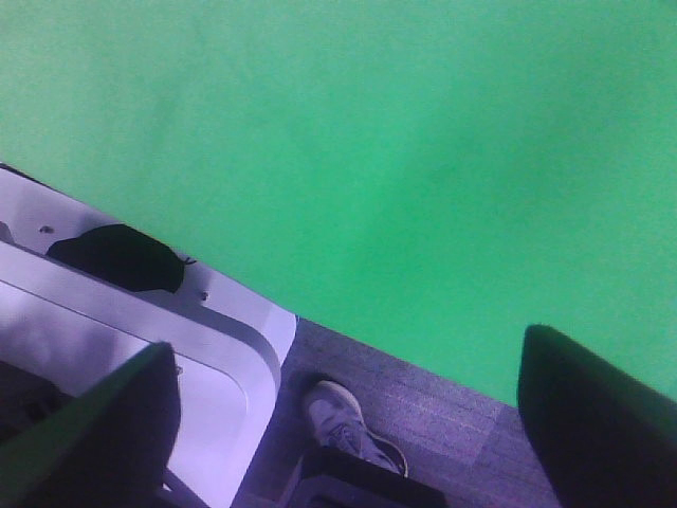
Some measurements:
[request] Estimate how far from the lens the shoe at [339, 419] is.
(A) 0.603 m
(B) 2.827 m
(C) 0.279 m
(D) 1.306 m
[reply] (D)
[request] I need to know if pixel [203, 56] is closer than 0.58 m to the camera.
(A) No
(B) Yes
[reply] (B)
